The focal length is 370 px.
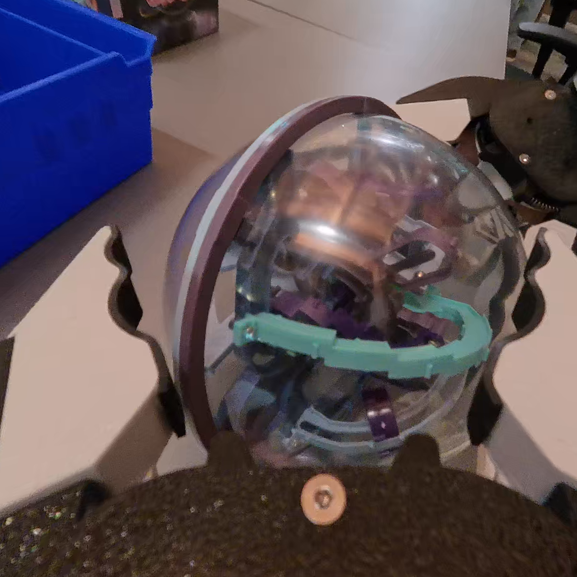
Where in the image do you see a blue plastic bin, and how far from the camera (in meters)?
(8,119), 0.194 meters

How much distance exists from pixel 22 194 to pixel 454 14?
0.95 meters

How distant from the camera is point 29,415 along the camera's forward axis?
0.07 meters

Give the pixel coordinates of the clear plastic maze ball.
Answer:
(343,284)

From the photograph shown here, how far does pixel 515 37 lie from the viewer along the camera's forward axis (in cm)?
257.6

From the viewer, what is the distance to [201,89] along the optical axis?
40.3 cm

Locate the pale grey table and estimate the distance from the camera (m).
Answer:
(315,48), 0.512 m

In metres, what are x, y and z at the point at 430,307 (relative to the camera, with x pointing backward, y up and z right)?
(-0.113, -0.005, 0.046)

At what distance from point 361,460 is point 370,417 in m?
0.02

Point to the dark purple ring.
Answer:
(216, 237)

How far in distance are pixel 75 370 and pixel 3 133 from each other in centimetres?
18.4

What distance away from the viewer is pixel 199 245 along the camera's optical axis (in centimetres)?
10.3

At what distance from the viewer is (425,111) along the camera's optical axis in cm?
18.7

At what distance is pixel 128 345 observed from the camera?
8.3 centimetres

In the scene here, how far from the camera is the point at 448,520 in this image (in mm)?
50

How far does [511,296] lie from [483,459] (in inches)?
5.22

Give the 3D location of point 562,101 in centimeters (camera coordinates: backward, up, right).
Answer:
(-17.8, 10.6, 15.4)

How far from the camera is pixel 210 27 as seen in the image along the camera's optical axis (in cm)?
47.5
